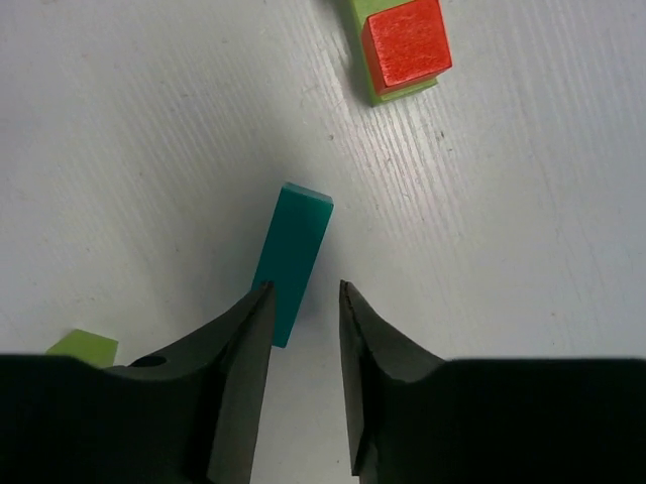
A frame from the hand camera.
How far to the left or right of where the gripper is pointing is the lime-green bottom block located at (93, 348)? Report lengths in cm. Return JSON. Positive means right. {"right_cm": -11.6}
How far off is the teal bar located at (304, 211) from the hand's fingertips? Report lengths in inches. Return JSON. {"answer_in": 1.7}
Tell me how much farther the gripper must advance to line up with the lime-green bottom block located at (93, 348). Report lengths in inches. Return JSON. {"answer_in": 0.3}
